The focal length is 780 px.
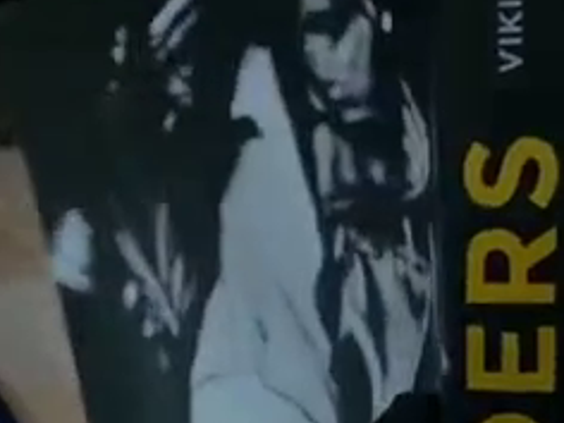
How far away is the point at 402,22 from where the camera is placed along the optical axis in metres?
0.128

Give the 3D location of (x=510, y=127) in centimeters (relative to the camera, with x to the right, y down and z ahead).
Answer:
(2.4, -0.9, 7.9)

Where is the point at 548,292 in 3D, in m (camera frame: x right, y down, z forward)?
(0.028, 0.008, 0.078)

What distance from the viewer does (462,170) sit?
0.264 feet

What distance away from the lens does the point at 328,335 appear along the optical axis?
5.73 inches

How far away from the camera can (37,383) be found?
33.9 centimetres

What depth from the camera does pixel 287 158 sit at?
5.75 inches

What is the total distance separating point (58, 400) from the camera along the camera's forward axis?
324 mm

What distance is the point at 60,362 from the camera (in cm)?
31.2

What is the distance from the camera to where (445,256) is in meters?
0.081

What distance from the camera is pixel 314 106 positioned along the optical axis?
0.141 m

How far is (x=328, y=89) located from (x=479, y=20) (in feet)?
0.194

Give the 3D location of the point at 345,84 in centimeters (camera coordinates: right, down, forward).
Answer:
(1.1, -2.2, 13.6)
